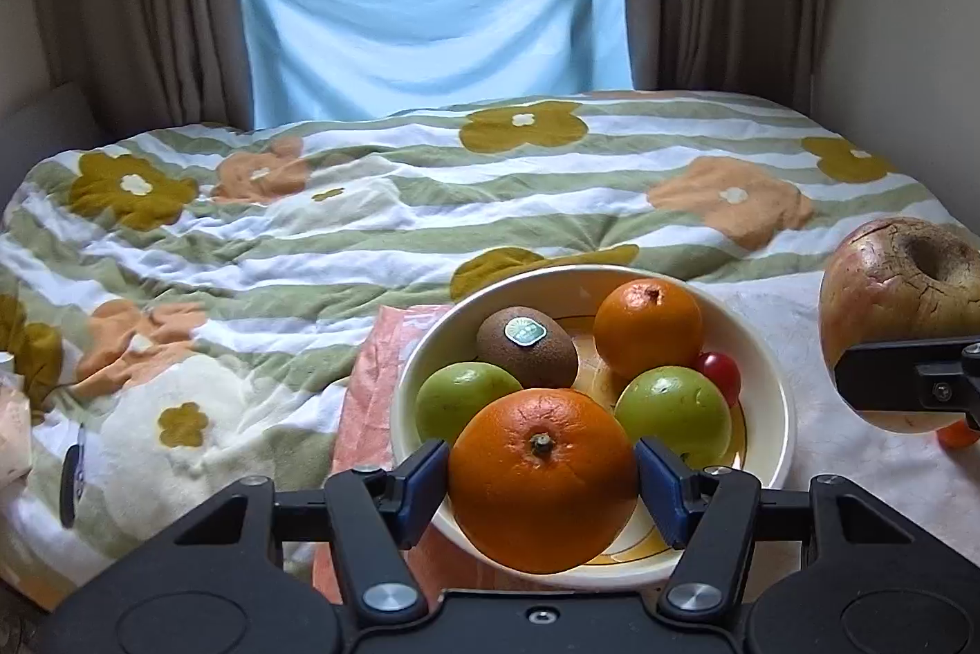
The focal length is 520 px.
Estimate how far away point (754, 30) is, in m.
1.229
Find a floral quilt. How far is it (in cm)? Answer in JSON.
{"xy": [193, 286], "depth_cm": 72.2}
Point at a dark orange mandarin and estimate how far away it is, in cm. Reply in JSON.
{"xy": [543, 470], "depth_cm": 12.8}
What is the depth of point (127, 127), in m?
1.034
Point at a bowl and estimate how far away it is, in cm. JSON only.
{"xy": [566, 292], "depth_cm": 31.8}
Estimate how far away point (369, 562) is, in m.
0.070
